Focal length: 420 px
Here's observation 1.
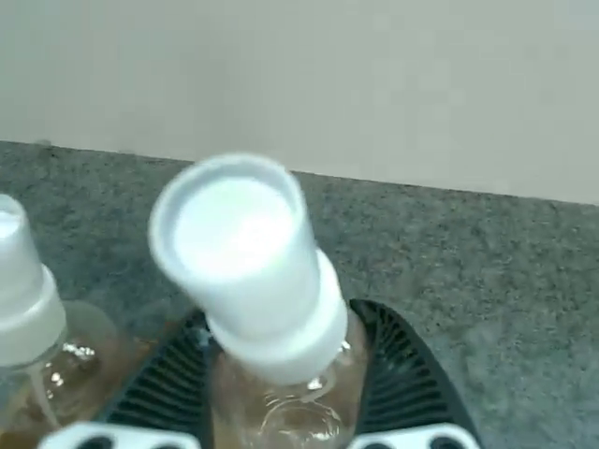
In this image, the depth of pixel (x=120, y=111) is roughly 11.3 in.
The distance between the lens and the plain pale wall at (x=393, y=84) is 9.7 in.
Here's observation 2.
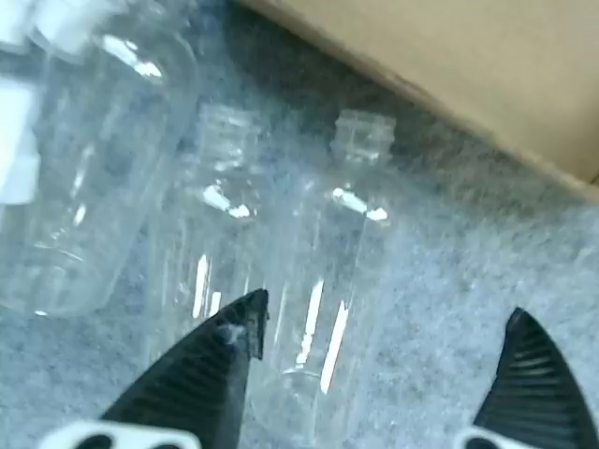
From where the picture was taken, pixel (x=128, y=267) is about 6.5 in away.
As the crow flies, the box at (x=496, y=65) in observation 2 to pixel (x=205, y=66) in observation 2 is 3.8 in.
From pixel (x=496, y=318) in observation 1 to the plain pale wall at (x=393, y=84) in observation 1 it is 5.7 in.
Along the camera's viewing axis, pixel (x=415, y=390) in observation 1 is 3.4 in out.
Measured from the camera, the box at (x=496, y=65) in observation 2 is 5.5 in away.
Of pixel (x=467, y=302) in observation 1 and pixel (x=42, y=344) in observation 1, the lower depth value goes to pixel (x=42, y=344) in observation 1.
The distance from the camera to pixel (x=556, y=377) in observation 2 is 3.3 in.
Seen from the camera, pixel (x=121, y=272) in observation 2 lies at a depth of 6.5 in.
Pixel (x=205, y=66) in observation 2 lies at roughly 5.6 in from the camera.
